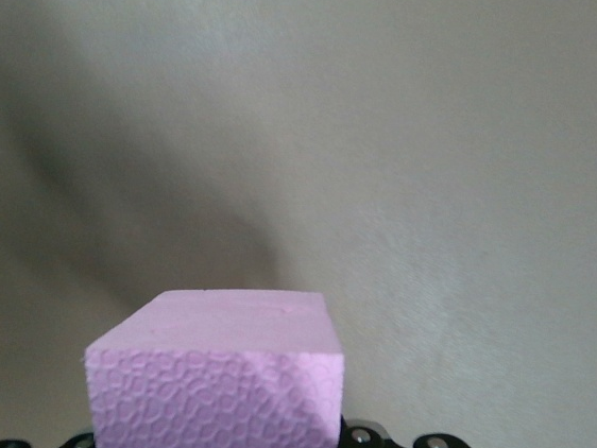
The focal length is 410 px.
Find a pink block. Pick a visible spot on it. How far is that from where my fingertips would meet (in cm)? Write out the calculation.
Where the fingertips would meet: pixel (238, 394), depth ≈ 16.4 cm
Pink block: pixel (215, 385), depth ≈ 9.9 cm
Forward = object depth - fingertip depth = 9.9 - 16.4 = -6.5 cm
Right of the fingertips ≈ -0.1 cm
Down from the fingertips ≈ -2.6 cm
Distance = sqrt(forward^2 + right^2 + down^2) = sqrt((-6.5)^2 + (-0.1)^2 + (-2.6)^2) = 7.0 cm
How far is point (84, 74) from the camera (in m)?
0.220
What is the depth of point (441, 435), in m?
0.108
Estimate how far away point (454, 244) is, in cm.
21.5
